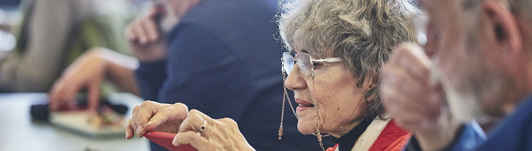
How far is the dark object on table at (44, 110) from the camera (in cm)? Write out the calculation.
Opposite edges: (30, 115), (128, 106)
True size ≈ 21.0 cm
Size in the image = √((128 - 30)² + (115 - 106)²) = 98 px
Focal length ≈ 1660 px
Distance = focal length · true size / size in the image = 1660 · 21.0 / 98 = 355.7 cm
